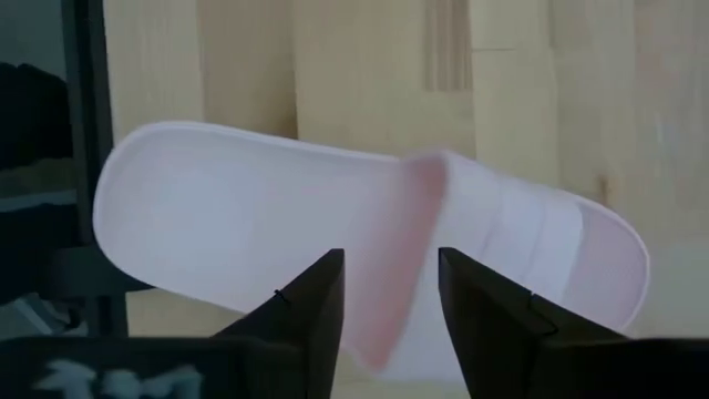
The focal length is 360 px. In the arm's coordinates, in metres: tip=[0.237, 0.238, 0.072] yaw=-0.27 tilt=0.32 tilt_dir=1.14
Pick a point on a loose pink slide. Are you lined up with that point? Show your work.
Loose pink slide: pixel (366, 244)
Going straight down, the gripper lands at: (372, 236)
Offset right in the image ≈ -0.003 m
Offset up in the image ≈ -0.004 m
Image right, in the arm's axes = (cos(yaw), sin(yaw)) = (cos(-0.27), sin(-0.27)) = (0.964, -0.267)
Image up, in the arm's axes = (-sin(yaw), cos(yaw)) = (0.267, 0.964)
Move = offset right × image right + offset up × image up = -0.003 × (0.964, -0.267) + (-0.004) × (0.267, 0.964) = (-0.004, -0.003) m
New position = tip + move = (0.237, 0.238) + (-0.004, -0.003) = (0.233, 0.235) m
Length of the move = √((-0.004)² + (-0.003)²) = 0.005 m
Lined up (within 0.02 m)? 0.005 < 0.02, so yes
